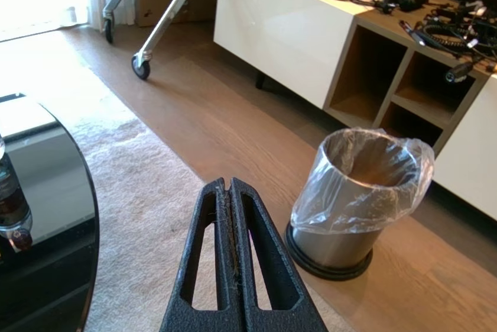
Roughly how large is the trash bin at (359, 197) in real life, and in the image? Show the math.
True size ≈ 35.8 cm
Edges: (325, 277), (387, 135)
Size in the image = √((387 - 325)² + (277 - 135)²) = 155 px
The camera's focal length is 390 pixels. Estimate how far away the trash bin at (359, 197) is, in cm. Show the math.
Depth = focal length × true size / size in the image = 390 × 35.8 / 155 = 90.1 cm
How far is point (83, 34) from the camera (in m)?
1.78
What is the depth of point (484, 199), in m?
0.96
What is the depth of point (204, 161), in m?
1.23
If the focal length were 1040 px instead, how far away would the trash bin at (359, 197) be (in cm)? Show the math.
Depth = focal length × true size / size in the image = 1040 × 35.8 / 155 = 240.2 cm
